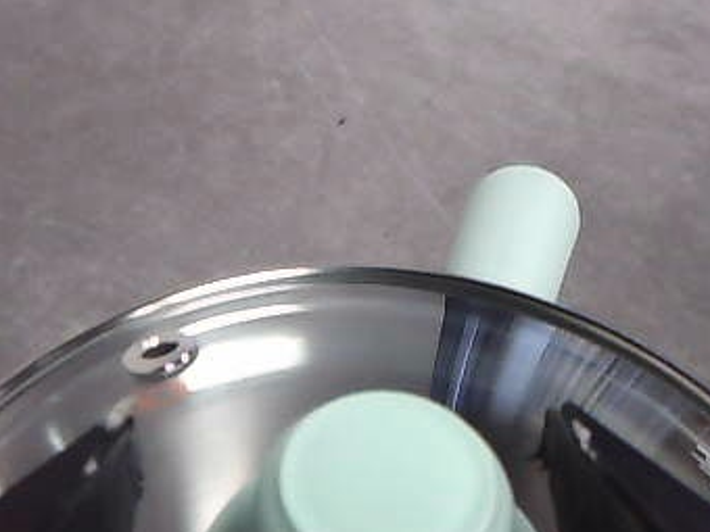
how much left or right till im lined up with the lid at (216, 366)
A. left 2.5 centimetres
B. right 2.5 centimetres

A. left 2.5 centimetres

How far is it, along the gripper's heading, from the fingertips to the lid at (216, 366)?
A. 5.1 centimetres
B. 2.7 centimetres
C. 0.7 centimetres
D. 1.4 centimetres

A. 5.1 centimetres

